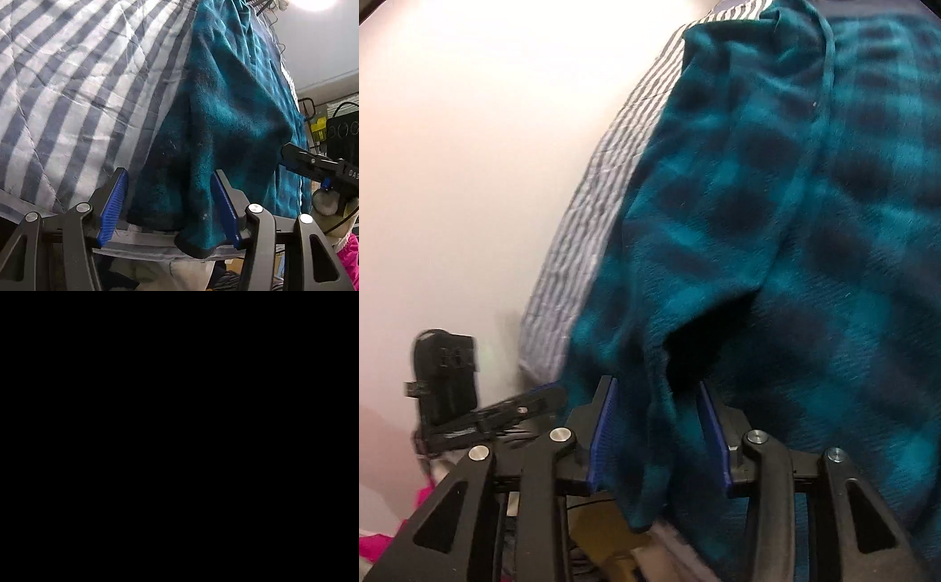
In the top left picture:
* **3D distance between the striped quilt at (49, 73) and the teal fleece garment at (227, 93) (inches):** 6.2
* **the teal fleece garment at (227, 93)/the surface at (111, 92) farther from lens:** teal fleece garment at (227, 93)
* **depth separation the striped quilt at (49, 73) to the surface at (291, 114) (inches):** 16.1
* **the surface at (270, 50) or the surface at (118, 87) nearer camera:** surface at (118, 87)
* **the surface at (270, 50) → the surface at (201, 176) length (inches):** 25.7
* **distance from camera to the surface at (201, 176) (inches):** 5.2
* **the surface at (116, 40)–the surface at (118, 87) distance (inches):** 1.8
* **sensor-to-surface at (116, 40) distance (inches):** 5.2
